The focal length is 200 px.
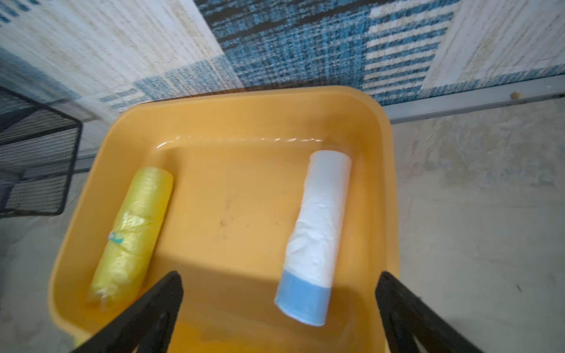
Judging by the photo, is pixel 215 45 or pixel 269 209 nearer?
pixel 215 45

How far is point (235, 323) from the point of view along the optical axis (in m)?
0.217

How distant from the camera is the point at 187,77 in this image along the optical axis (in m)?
0.237

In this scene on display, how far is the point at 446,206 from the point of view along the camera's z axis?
199mm

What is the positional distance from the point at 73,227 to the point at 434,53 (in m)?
0.446

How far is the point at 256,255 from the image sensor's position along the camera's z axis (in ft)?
0.779

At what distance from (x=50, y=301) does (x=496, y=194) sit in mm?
477

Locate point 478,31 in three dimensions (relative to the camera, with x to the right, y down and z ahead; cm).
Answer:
(18.1, -12.1, 17.9)

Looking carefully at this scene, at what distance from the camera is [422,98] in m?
0.257

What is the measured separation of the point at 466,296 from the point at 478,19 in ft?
0.737

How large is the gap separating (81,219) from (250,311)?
23.5 centimetres

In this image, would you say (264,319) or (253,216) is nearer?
(264,319)

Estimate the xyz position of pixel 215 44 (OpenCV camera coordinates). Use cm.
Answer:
(-6.4, -12.3, 20.0)

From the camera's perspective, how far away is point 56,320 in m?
0.207

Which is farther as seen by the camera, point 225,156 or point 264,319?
point 225,156

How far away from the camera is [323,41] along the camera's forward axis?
194 mm

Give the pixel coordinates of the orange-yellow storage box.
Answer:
(245, 97)

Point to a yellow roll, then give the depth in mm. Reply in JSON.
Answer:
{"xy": [131, 232], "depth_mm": 245}

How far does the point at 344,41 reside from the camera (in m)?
0.192
